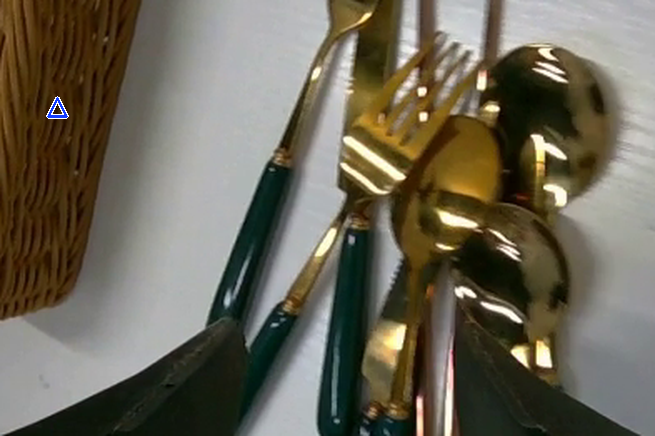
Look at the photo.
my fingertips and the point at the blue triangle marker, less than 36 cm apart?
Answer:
yes
